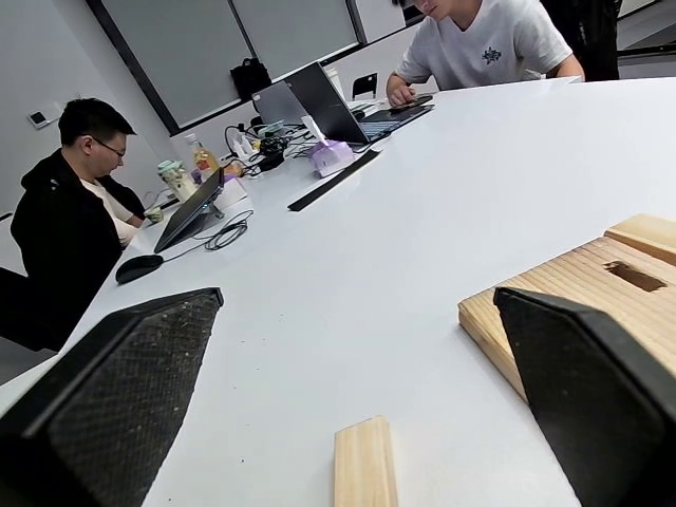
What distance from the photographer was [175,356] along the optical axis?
75 mm

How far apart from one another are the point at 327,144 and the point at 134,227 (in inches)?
31.78

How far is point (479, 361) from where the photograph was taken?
0.242m

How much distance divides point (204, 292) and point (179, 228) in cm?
83.2

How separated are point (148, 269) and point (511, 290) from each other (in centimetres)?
81.1

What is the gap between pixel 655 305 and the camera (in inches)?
7.55

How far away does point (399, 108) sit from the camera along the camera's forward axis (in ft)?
3.572

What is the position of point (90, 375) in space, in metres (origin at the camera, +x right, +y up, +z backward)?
(-0.043, -0.017, -0.053)

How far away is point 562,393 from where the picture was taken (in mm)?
67

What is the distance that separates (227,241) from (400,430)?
0.596 metres

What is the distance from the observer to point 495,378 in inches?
8.94

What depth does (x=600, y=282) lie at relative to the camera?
22.0 cm

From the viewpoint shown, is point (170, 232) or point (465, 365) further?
point (170, 232)

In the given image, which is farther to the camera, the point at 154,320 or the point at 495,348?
the point at 495,348

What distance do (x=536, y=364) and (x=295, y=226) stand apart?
576 mm

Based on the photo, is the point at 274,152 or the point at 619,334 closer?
the point at 619,334

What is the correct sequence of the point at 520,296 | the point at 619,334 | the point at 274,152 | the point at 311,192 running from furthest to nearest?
the point at 274,152
the point at 311,192
the point at 520,296
the point at 619,334

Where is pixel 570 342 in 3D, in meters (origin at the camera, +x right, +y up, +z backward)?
(0.046, -0.014, -0.065)

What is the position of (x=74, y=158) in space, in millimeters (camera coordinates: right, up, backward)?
(-896, 379, -1048)

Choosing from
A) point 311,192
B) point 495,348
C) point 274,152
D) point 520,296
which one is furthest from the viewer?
point 274,152

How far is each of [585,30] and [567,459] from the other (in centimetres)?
139.7

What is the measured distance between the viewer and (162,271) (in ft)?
2.293

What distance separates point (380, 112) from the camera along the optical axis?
3.863 feet
